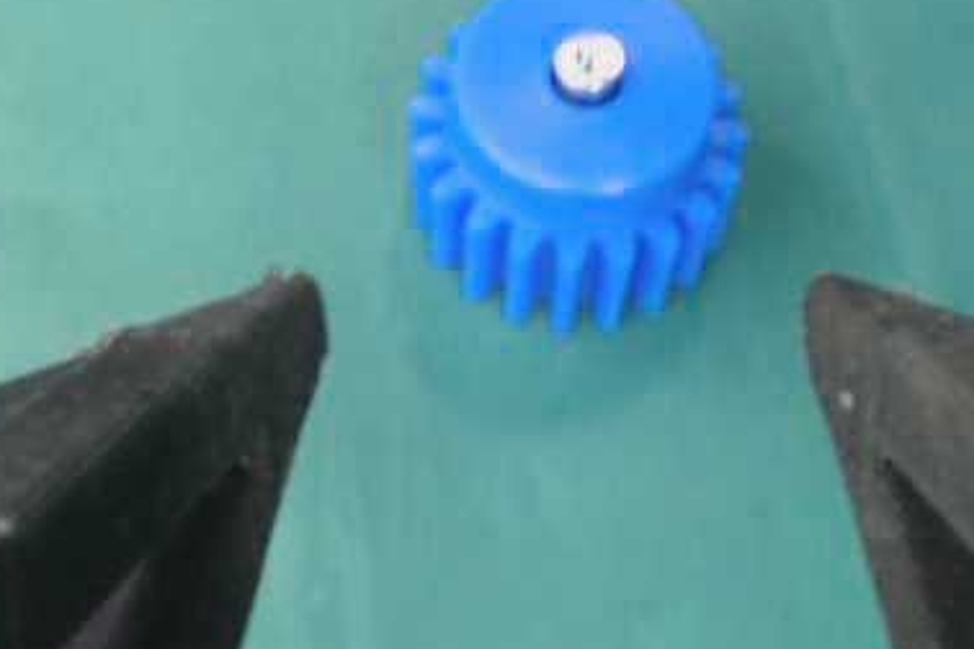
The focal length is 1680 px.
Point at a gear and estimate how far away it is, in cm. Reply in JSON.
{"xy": [578, 140], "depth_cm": 30.0}
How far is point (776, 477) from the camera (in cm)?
32.2
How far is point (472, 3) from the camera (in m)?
0.370
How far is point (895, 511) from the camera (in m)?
0.136
